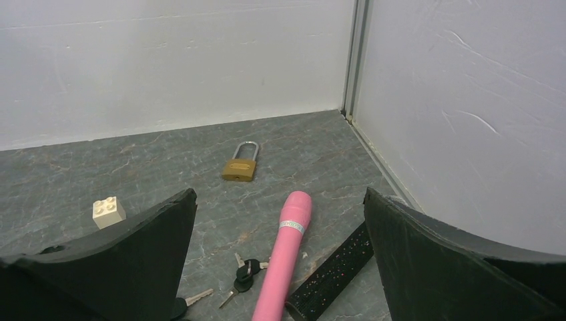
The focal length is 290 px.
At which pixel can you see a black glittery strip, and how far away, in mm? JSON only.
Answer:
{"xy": [334, 267], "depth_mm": 354}

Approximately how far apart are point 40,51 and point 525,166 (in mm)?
793

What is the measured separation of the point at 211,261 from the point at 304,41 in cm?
48.9

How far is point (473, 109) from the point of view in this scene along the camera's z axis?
1.229 feet

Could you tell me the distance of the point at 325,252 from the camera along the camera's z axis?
0.41 metres

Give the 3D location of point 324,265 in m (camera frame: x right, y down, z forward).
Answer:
(0.053, 0.130, 0.362)

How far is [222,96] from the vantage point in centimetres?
67.1

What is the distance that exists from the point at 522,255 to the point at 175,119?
697 mm

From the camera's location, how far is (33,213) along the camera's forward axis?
0.48 m

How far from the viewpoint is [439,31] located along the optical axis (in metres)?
0.41

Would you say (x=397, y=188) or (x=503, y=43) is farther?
(x=397, y=188)

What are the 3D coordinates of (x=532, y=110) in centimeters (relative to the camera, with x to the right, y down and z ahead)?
(26.5, -5.4, 30.2)

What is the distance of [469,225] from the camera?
0.41 meters

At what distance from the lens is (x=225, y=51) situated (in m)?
0.61

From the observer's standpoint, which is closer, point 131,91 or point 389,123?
point 389,123

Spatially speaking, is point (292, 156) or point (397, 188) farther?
point (292, 156)

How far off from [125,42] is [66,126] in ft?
0.80

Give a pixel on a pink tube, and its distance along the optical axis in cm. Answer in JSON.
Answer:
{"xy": [284, 257], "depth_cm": 37.0}

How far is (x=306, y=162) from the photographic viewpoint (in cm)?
56.6
